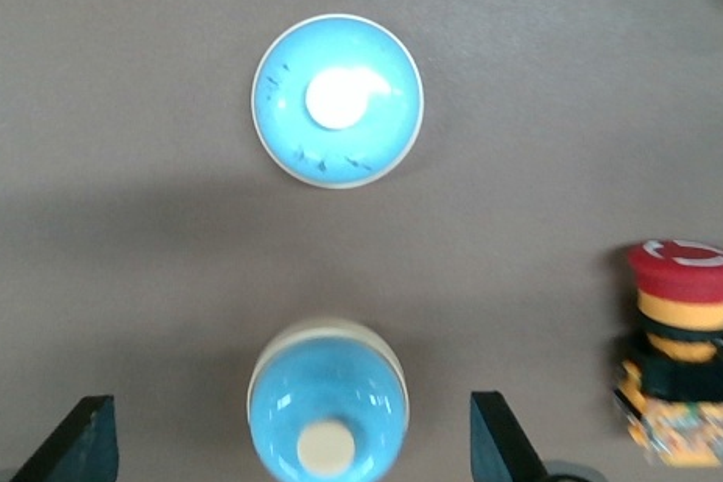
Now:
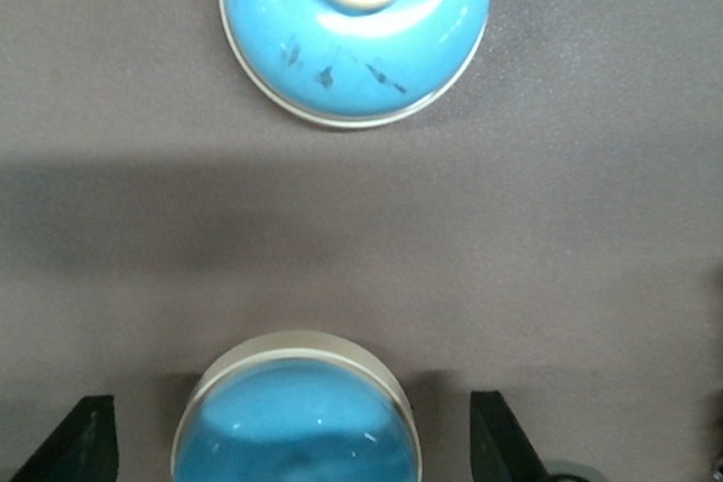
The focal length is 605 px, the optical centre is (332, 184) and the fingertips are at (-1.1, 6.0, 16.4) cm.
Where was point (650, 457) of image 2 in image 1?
[565, 386]
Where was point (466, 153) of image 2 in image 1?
[420, 195]
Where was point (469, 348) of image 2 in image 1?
[436, 321]
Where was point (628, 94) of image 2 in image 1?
[526, 147]
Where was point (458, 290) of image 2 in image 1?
[424, 283]
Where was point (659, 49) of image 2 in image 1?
[544, 115]
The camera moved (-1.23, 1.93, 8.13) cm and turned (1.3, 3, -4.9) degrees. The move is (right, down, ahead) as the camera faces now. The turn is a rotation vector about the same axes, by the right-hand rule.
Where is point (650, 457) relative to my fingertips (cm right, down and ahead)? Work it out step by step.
In image 1: (565, 386)
Lens distortion: small
With the camera's turn undone = (565, 386) rotated by (-1.3, -3, 4.9) degrees = (513, 415)
Parallax in x = 513 - 650 = -137 px
Pixels from centre = 513 - 332 = 181 px
Depth = (focal length · move right - pixels from centre · move ahead) / parallax = (605 · (-1.23) - 181 · 8.13) / (-137) = (-744.15 - 1471.53) / (-137) = -2215.68 / (-137) = 16.2 cm
Right of the camera = (x - centre x) · depth / focal length = (650 - 332) · 16.2 / 605 = 8.5 cm
Down from the camera = (y - centre y) · depth / focal length = (457 - 184) · 16.2 / 605 = 7.3 cm
Offset = (right, down, depth) - fingertips = (8.5, 7.3, 16.2) - (-1.1, 6.0, 16.4) = (9.6, 1.3, -0.2) cm
Would the fingertips close on that exact spot? no
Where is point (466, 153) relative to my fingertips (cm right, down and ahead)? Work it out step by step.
In image 1: (420, 195)
Lens distortion: small
With the camera's turn undone = (420, 195) rotated by (-1.3, -3, 4.9) degrees = (386, 215)
Parallax in x = 386 - 466 = -80 px
Pixels from centre = 386 - 332 = 54 px
Depth = (focal length · move right - pixels from centre · move ahead) / parallax = (605 · (-1.23) - 54 · 8.13) / (-80) = (-744.15 - 439.02) / (-80) = -1183.17 / (-80) = 14.8 cm
Right of the camera = (x - centre x) · depth / focal length = (466 - 332) · 14.8 / 605 = 3.3 cm
Down from the camera = (y - centre y) · depth / focal length = (153 - 184) · 14.8 / 605 = -0.8 cm
Offset = (right, down, depth) - fingertips = (3.3, -0.8, 14.8) - (-1.1, 6.0, 16.4) = (4.4, -6.8, -1.6) cm
Would the fingertips close on that exact spot? no
